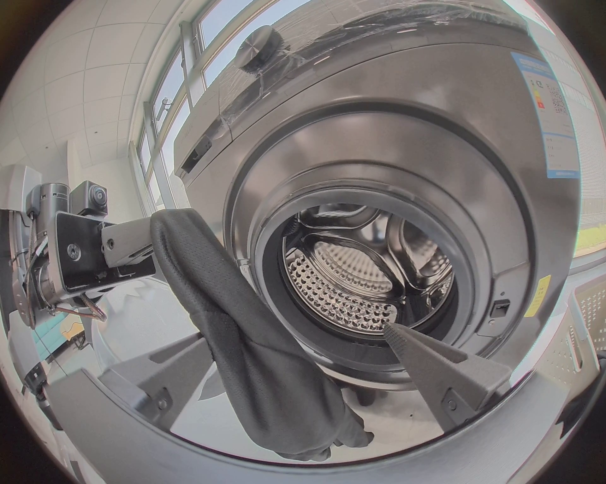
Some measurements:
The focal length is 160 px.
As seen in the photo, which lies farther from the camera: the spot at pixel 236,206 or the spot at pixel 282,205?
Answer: The spot at pixel 236,206.
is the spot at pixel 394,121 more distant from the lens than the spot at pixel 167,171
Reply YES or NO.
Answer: NO.
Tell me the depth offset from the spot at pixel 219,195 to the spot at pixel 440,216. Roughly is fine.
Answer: -125 millimetres.
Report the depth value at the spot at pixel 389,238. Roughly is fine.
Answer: 403 millimetres.
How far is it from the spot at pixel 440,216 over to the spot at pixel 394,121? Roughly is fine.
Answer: 86 millimetres.
